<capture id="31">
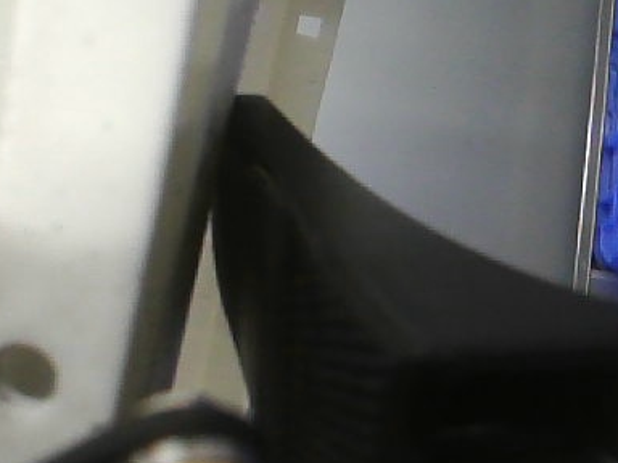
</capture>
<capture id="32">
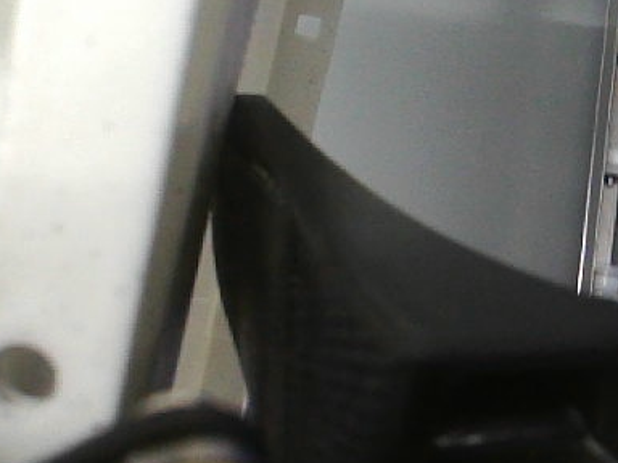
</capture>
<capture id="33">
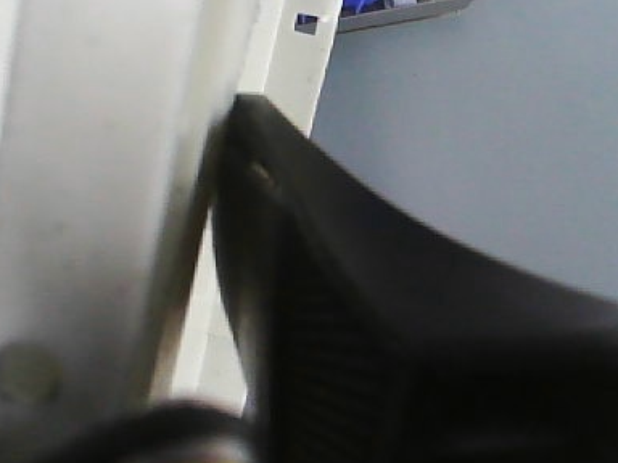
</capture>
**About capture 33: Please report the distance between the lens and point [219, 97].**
10.7cm

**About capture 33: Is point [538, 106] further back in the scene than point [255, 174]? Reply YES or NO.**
YES

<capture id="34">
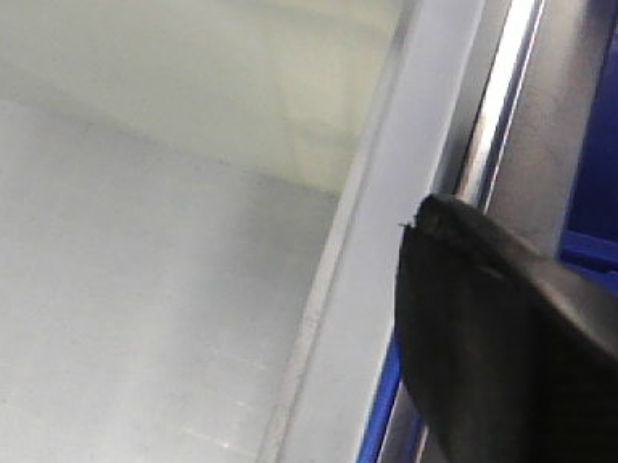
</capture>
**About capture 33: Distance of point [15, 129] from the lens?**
7.9cm

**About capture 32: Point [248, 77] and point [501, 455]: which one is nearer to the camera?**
point [501, 455]

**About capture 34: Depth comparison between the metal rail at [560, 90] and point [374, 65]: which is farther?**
the metal rail at [560, 90]

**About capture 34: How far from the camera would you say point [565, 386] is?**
8.5cm

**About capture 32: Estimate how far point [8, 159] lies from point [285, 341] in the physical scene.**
3.6cm

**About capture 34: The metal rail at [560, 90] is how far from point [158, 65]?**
19.5cm

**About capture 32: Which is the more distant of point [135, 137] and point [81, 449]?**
point [135, 137]

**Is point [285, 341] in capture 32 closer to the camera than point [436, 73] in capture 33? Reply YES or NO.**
YES

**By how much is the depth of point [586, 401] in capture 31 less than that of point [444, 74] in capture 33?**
98.8cm

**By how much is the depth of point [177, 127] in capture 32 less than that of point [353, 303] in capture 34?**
8.7cm

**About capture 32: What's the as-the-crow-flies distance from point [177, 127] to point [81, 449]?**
3.6cm

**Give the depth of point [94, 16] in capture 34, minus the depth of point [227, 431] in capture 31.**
21.0cm

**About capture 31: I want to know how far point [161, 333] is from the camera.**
9.6cm

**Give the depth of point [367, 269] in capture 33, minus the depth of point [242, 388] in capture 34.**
-31.3cm

